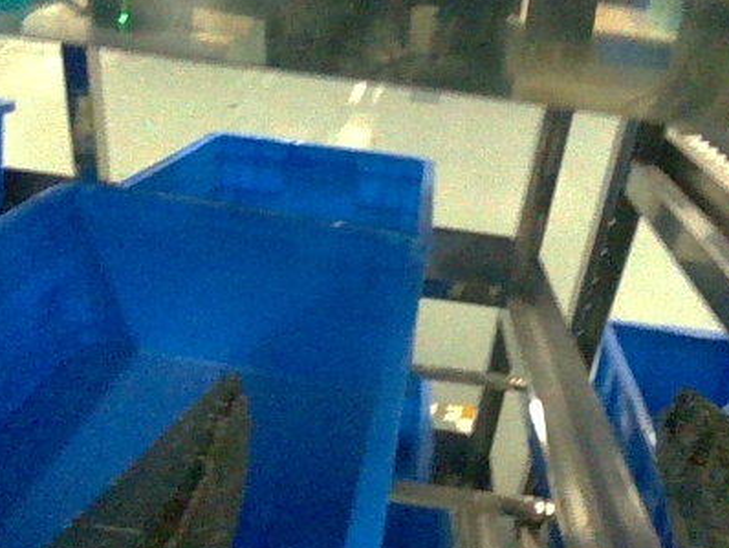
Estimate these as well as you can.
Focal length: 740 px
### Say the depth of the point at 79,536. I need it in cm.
About 7.2 centimeters.

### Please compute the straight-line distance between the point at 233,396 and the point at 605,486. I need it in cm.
It's about 58.4 centimeters.

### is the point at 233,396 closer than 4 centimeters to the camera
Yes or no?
no

